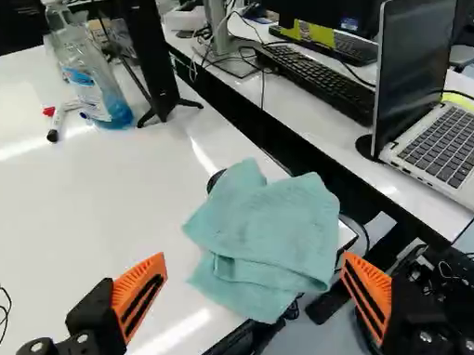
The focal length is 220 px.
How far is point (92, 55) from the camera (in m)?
0.395
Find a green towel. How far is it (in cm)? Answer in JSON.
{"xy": [268, 236], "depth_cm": 26.7}
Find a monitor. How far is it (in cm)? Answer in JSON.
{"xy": [416, 23], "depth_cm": 34.4}
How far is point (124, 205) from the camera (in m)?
0.356
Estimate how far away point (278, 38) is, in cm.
78.4
